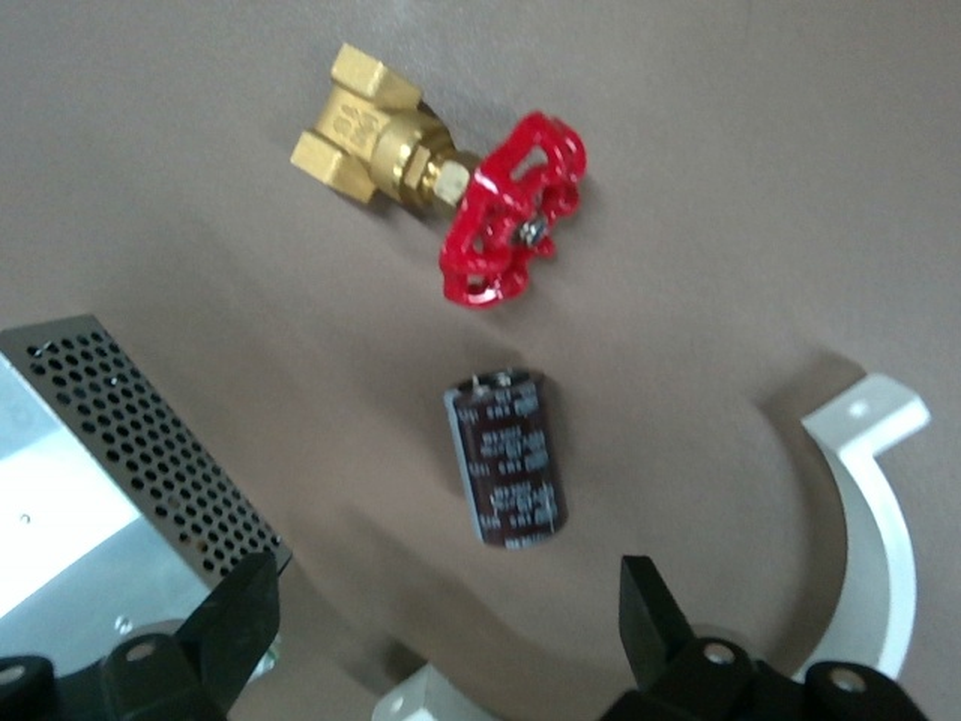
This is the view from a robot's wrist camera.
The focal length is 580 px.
Input: Ignoring the half of the frame that the grey perforated metal box near (125, 521) is in, which half remains to look at, left or right?
Output: right
Input: Tearing strips off a print of this image starting at its top, which of the red handle or the dark electrolytic capacitor is torn away first?
Output: the red handle
Input: On which side should I place a label so it sits over the grey perforated metal box near (125, 521), right or left?
Output: left
